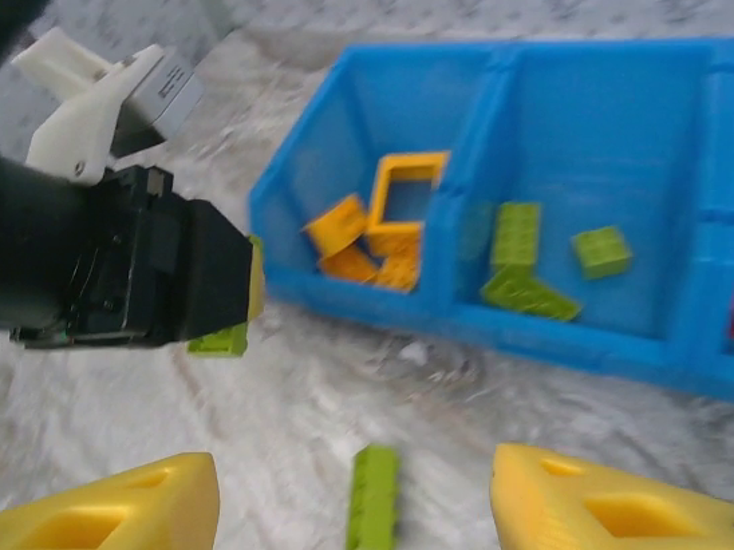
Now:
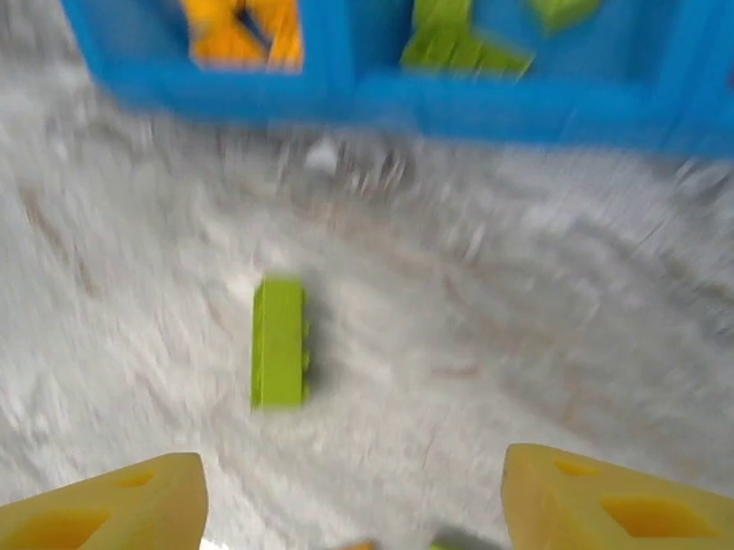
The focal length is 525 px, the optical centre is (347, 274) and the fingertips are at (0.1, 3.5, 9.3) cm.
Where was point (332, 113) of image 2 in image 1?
[429, 326]
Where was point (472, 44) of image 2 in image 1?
[534, 290]
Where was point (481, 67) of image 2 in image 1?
[542, 308]
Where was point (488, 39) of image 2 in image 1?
[546, 287]
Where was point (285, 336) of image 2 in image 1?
[383, 494]
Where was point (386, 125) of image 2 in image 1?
[468, 338]
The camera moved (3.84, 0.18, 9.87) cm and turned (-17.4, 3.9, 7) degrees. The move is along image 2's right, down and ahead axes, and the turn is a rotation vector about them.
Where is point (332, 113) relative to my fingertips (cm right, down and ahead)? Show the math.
Same point in image 1: (429, 326)
Lens distortion: small
With the camera's turn undone = (429, 326) rotated by (17.4, -3.9, -7) degrees = (390, 157)
Disparity in x = 390 - 332 = 58 px
Pixels from centre = 390 - 347 = 43 px
Depth = (focal length · move right - pixels from centre · move ahead) / disparity = (525 · 3.84 - 43 · 9.87) / 58 = (2016 - 424.41) / 58 = 1591.59 / 58 = 27.4 cm
Right of the camera = (x - centre x) · depth / focal length = (332 - 347) · 27.4 / 525 = -0.8 cm
Down from the camera = (y - centre y) · depth / focal length = (113 - 274) · 27.4 / 525 = -8.4 cm
Offset = (right, down, depth) - fingertips = (-0.8, -8.4, 27.4) - (0.1, 3.5, 9.3) = (-0.9, -11.9, 18.1) cm
Is that point where the fingertips would close? no
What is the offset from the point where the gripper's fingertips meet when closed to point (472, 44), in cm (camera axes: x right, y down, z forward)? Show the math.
Same point in image 1: (534, 290)
Lens distortion: small
With the camera's turn undone = (534, 290) rotated by (17.4, -3.9, -7) degrees = (492, 107)
Disparity in y = 107 - 44 = 63 px
Pixels from centre = 107 - 274 = -167 px
Depth = (focal length · move down - pixels from centre · move ahead) / disparity = (525 · 0.18 - (-167) · 9.87) / 63 = (94.5 - (-1648.29)) / 63 = 1742.79 / 63 = 27.7 cm
Right of the camera = (x - centre x) · depth / focal length = (472 - 347) · 27.7 / 525 = 6.6 cm
Down from the camera = (y - centre y) · depth / focal length = (44 - 274) · 27.7 / 525 = -12.1 cm
Offset = (right, down, depth) - fingertips = (6.6, -12.1, 27.7) - (0.1, 3.5, 9.3) = (6.5, -15.6, 18.4) cm
Is that point where the fingertips would close? no
